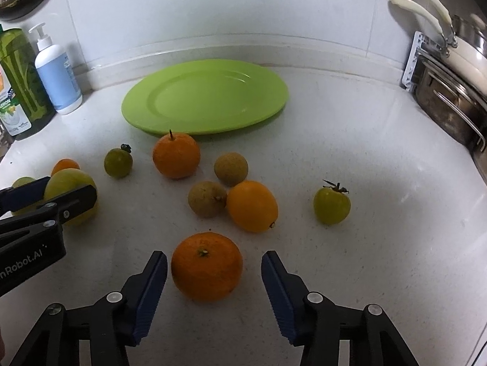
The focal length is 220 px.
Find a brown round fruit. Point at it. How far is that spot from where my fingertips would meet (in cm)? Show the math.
Where the fingertips would meet: at (215, 256), depth ≈ 12.9 cm
Brown round fruit: at (206, 197), depth ≈ 15.2 cm
Ahead = object depth - fingertip depth = 15.2 - 12.9 = 2.3 cm
Right of the fingertips ≈ -0.7 cm
Down from the fingertips ≈ -3.6 cm
Distance = sqrt(ahead^2 + right^2 + down^2) = sqrt(2.3^2 + (-0.7)^2 + (-3.6)^2) = 4.3 cm
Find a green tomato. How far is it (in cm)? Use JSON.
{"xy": [331, 204], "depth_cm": 14.0}
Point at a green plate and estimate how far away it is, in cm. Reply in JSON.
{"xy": [208, 96], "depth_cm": 27.1}
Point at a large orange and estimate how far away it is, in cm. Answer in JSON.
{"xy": [206, 260], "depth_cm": 11.1}
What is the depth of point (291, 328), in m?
0.063
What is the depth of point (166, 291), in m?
0.135
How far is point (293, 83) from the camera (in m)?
0.300
